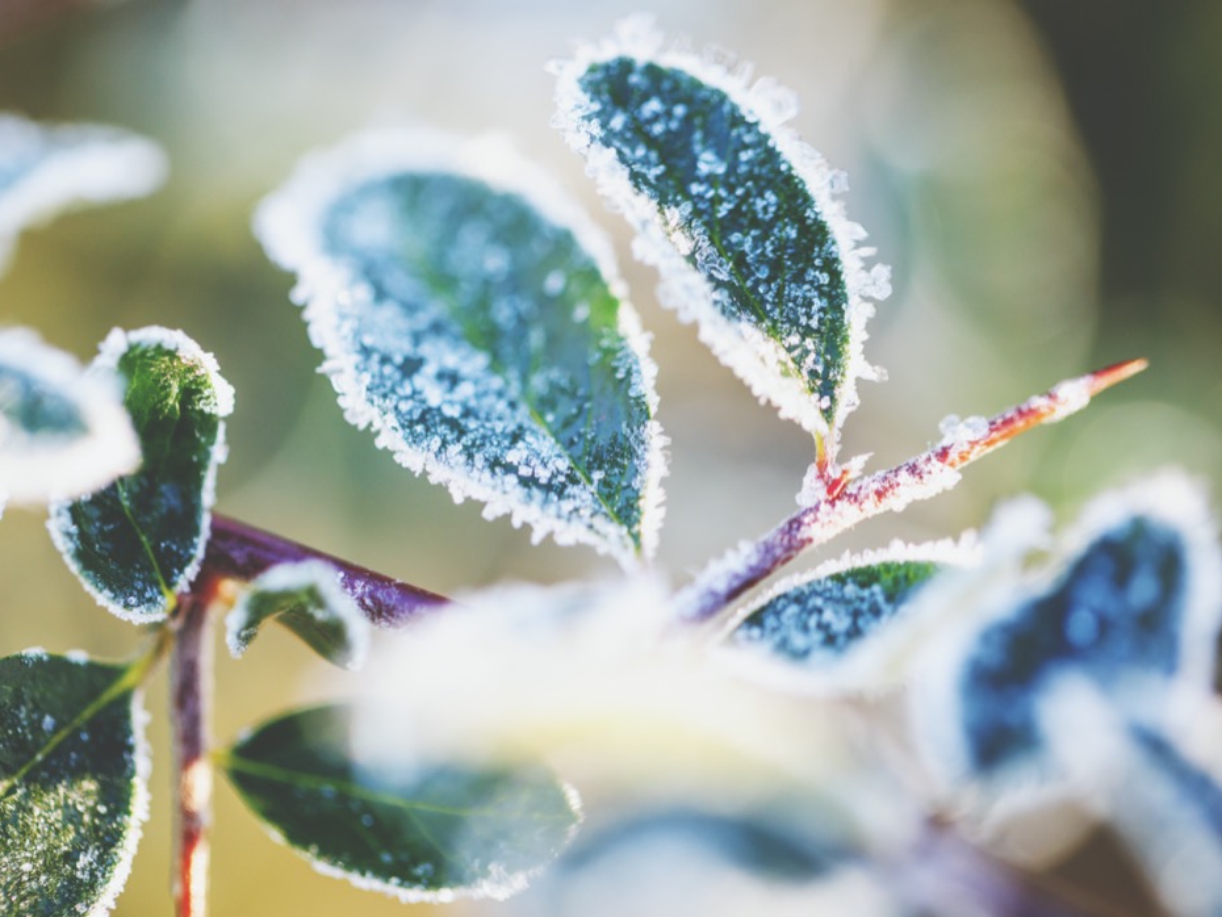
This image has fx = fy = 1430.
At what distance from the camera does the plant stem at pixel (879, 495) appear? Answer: Around 6.2 cm
